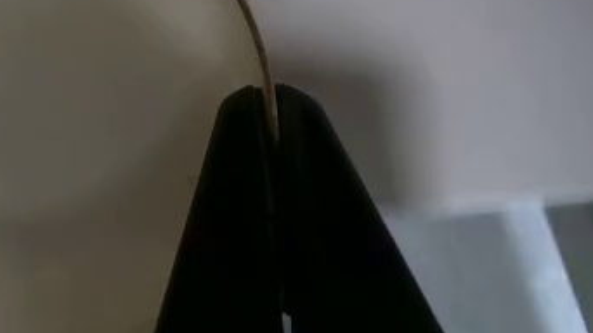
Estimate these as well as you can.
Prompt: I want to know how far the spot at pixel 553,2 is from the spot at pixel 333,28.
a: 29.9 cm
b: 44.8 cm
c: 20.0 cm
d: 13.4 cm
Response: d

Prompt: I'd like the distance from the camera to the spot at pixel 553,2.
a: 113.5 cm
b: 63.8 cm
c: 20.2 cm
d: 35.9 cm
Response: d

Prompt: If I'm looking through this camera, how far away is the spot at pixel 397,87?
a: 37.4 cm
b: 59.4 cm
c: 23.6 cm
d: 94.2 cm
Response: a

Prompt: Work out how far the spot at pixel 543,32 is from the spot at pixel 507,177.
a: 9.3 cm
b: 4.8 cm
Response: a

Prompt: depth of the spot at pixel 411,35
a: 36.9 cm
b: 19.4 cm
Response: a

